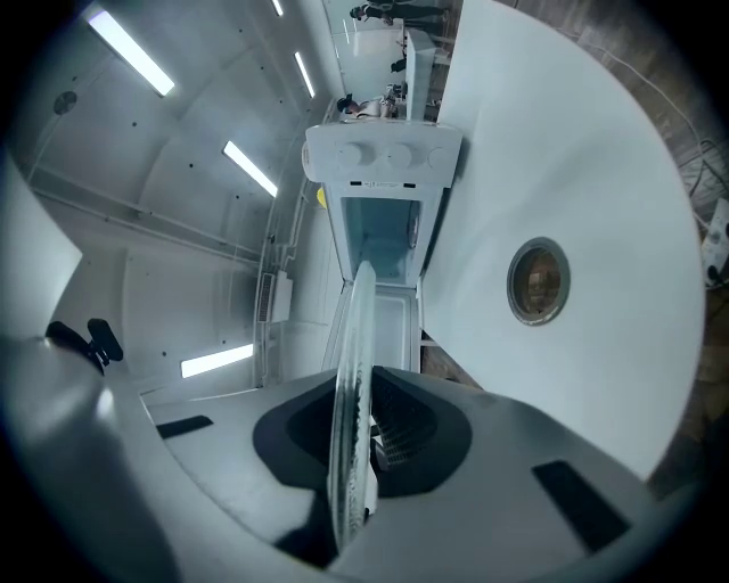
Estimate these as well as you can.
From where the picture was taken, the spot at pixel (471, 224) is about 0.22 m away.
The spot at pixel (392, 260) sits 0.62 m from the camera.
The camera depth at the spot at pixel (383, 289) is 0.53 m.
The camera is separated from the spot at pixel (220, 200) by 2.09 m.
The distance from the camera to the spot at pixel (296, 163) comes out to 3.09 m.
The distance from the camera to the spot at pixel (325, 285) is 3.43 m.
